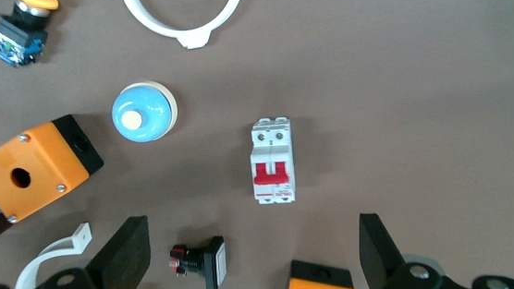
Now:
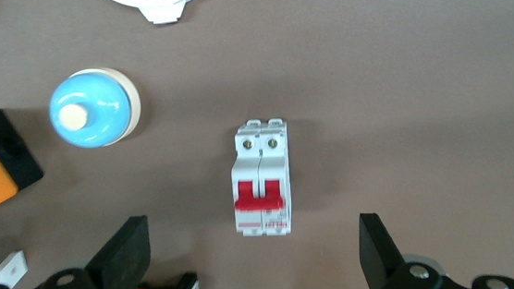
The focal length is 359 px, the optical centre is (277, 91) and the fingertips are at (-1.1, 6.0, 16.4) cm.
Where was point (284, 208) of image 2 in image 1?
[289, 182]
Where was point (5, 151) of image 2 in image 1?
[77, 146]
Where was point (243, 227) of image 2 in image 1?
[259, 197]
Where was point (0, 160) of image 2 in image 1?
[74, 153]
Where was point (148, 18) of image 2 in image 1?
[183, 45]
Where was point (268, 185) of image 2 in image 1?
[277, 165]
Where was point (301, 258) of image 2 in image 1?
[304, 221]
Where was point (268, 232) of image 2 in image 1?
[278, 200]
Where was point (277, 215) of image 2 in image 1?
[284, 187]
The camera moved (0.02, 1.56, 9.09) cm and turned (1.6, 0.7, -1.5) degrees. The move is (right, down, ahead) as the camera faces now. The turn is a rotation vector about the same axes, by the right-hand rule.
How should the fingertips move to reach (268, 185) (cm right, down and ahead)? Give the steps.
Match in image 1: (277, 165)
Lens distortion: small, but the point shifts too little to triangulate reliably
Depth by eye: about 23.3 cm
Right of the camera = (x - centre x) * depth / focal length = (268 - 277) * 23.3 / 359 = -0.6 cm
Down from the camera = (y - centre y) * depth / focal length = (185 - 91) * 23.3 / 359 = 6.1 cm
From the fingertips = (right, down, depth) - fingertips = (-0.6, 6.1, 23.3) - (-1.1, 6.0, 16.4) = (0.5, 0.1, 6.9) cm
Would closing now pinch that exact spot? no
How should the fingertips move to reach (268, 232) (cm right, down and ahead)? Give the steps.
Match in image 1: (278, 200)
Lens distortion: small
With the camera's turn undone = (278, 200) rotated by (-1.6, -0.7, 1.5) degrees = (271, 211)
Shift in y = 211 - 232 = -21 px
Pixels from centre = 211 - 91 = 120 px
Depth = (focal length * move down - pixels from centre * move ahead) / shift = (359 * 1.56 - 120 * 9.09) / (-21) = (560.04 - 1090.8) / (-21) = -530.76 / (-21) = 25.3 cm
Right of the camera = (x - centre x) * depth / focal length = (268 - 277) * 25.3 / 359 = -0.6 cm
Down from the camera = (y - centre y) * depth / focal length = (232 - 91) * 25.3 / 359 = 9.9 cm
From the fingertips = (right, down, depth) - fingertips = (-0.6, 9.9, 25.3) - (-1.1, 6.0, 16.4) = (0.5, 3.9, 8.9) cm
Would closing now pinch that exact spot? no
